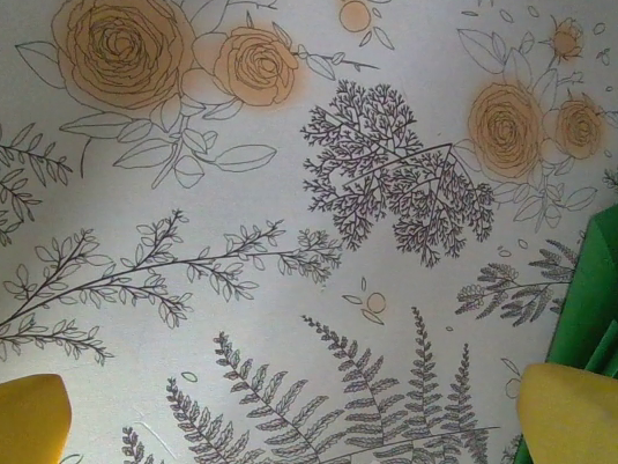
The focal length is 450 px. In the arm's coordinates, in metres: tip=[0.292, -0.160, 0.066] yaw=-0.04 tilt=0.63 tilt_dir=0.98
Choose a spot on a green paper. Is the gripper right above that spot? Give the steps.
Green paper: at (601, 336)
Spot straight below the gripper: (232, 347)
Offset right in the image ≈ 0.157 m
Offset up in the image ≈ -0.006 m (measured parallel to the ground, though from here the point appears above the landing spot)
Image right, in the arm's axes = (cos(yaw), sin(yaw)) = (cos(-0.04), sin(-0.04)) = (0.999, -0.040)
Image up, in the arm's axes = (-sin(yaw), cos(yaw)) = (0.040, 0.999)
Move = offset right * image right + offset up * image up = 0.157 * (0.999, -0.040) + (-0.006) * (0.040, 0.999) = (0.157, -0.012) m
Target = tip + move = (0.292, -0.160) + (0.157, -0.012) = (0.449, -0.172) m
Length of the move = sqrt(0.157^2 + (-0.012)^2) = 0.157 m
Lined up (within 0.02 m)? 0.157 >= 0.02, so no
